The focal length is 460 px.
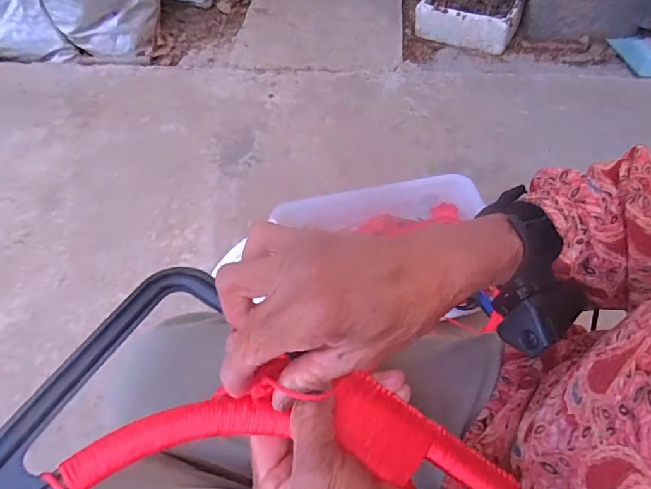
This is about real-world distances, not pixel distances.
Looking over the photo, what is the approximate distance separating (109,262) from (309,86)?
28.30 inches

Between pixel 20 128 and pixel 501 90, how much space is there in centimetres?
131.7

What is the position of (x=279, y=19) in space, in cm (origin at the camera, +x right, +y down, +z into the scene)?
(-16.0, -79.7, 157.5)

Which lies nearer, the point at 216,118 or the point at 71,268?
the point at 71,268

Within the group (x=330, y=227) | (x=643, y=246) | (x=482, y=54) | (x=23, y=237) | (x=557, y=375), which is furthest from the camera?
(x=482, y=54)

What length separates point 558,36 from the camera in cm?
138.4

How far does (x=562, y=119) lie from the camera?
1152 millimetres

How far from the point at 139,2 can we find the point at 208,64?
0.971 ft

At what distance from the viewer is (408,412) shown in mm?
304

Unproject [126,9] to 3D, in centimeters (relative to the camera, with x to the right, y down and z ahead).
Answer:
(-60.9, -73.3, 143.7)

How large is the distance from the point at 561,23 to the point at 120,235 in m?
1.431

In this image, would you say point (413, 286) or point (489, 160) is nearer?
point (413, 286)

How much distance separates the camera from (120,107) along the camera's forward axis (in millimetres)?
1321

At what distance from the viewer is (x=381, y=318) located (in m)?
0.242

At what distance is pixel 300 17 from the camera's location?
1.548 meters

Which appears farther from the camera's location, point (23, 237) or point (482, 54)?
point (482, 54)

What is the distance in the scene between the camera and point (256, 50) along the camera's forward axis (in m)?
1.466

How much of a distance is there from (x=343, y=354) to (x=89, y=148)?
1173 mm

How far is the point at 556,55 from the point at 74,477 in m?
1.578

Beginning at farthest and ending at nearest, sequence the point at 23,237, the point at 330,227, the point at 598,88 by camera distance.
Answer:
the point at 598,88 > the point at 23,237 > the point at 330,227

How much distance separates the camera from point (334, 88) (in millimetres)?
1313

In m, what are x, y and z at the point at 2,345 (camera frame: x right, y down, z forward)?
(-0.554, 0.170, 0.904)

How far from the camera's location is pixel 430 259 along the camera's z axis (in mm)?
260
